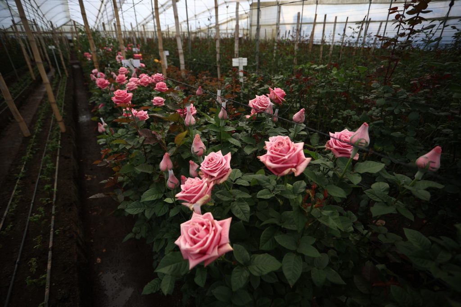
| depth to the spot at pixel (207, 237) | 0.434 m. |
| the green leaf at (291, 268) depth | 0.477 m. |
| estimated depth of the pink rose at (204, 239) | 0.428 m. |
| range the spot at pixel (212, 227) to the pink rose at (204, 239) | 0.027 m. |
| real distance the green leaf at (291, 268) to the spot at pixel (207, 237) | 0.179 m. |
| viewer distance to the spot at pixel (194, 198) | 0.489 m. |
